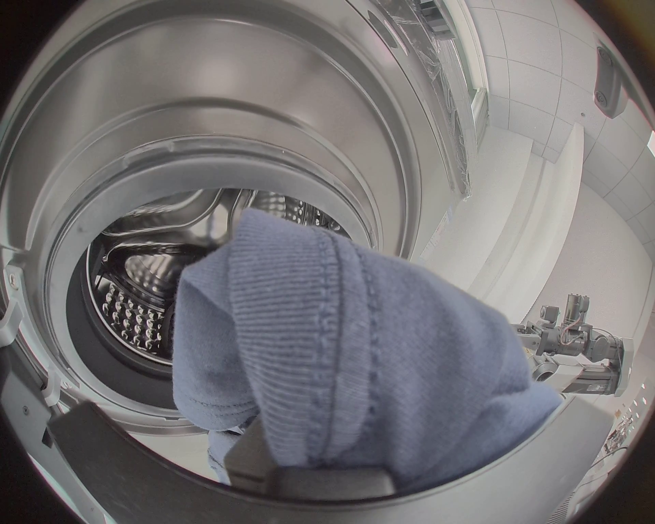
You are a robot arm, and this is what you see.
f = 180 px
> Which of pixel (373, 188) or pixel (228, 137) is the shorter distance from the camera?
pixel (228, 137)
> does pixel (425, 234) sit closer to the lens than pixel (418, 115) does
no
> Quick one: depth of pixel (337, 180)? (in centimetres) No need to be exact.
11cm
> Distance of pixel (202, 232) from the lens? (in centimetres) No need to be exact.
30cm
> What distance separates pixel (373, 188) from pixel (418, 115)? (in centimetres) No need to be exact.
7cm
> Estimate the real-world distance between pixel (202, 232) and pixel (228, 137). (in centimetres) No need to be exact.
31cm
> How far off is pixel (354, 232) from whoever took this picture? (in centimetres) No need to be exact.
14cm
